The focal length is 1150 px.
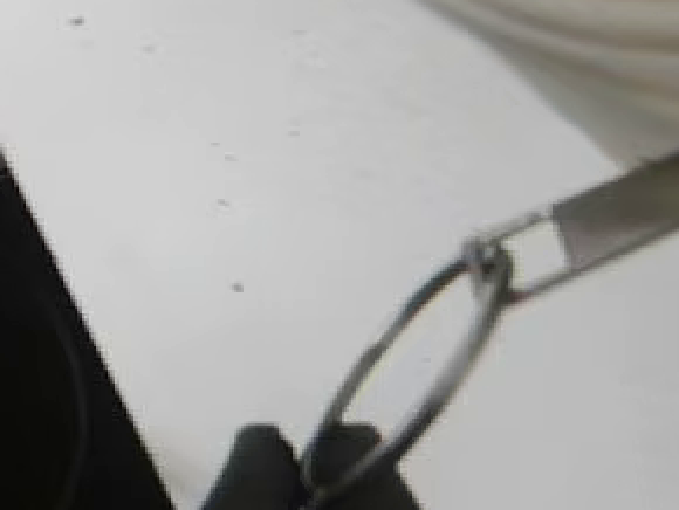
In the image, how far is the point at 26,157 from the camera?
0.261 m

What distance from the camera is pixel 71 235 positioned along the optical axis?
0.845ft

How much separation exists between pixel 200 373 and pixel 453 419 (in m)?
0.057

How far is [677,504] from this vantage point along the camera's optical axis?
0.222 meters

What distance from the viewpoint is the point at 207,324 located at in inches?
9.81

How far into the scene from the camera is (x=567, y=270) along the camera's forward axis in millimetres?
224

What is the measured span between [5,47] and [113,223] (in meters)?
0.048

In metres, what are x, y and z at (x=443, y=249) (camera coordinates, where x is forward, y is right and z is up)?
(0.233, 0.021, 0.001)

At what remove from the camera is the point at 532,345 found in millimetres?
228

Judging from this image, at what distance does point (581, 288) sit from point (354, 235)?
0.047m

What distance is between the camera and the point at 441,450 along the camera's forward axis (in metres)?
0.235

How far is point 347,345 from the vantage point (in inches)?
9.45

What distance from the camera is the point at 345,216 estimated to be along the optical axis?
0.239m

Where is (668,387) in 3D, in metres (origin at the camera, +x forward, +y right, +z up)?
(0.221, 0.063, -0.025)

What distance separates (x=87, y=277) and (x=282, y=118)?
0.189ft

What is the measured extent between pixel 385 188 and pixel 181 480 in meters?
0.079

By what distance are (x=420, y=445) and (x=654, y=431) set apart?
0.046 meters

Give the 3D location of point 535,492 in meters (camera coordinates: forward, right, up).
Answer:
(0.230, 0.039, -0.048)
